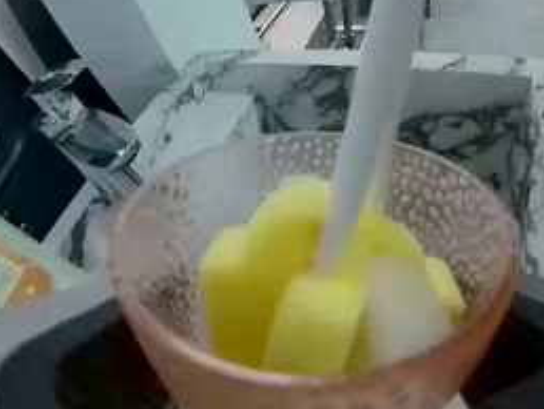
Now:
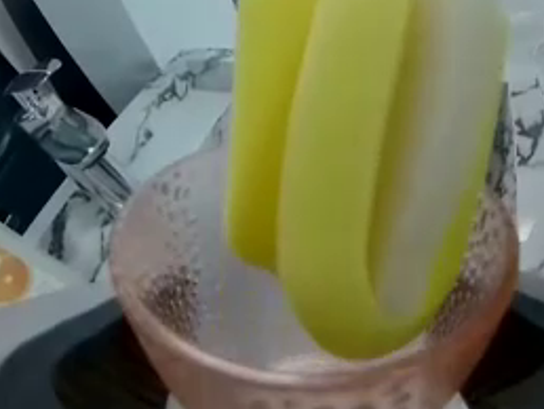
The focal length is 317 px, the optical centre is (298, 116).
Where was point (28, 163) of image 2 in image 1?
[41, 170]
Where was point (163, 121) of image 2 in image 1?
[181, 124]
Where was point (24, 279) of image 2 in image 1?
[46, 288]
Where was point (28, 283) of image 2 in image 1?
[49, 292]
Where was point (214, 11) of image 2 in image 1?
[228, 13]
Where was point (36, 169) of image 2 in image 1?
[52, 176]
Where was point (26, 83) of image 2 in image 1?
[48, 85]
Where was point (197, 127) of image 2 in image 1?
[216, 130]
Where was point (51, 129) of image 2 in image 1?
[74, 133]
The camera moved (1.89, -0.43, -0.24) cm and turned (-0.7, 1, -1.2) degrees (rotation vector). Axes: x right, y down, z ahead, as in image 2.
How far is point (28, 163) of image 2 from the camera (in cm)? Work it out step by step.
Match in image 1: (41, 170)
Lens distortion: too large to triangulate
Estimated depth ≈ 48.4 cm
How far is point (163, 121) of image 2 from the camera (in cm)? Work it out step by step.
Match in image 1: (181, 124)
Lens distortion: too large to triangulate
Estimated depth ≈ 40.3 cm
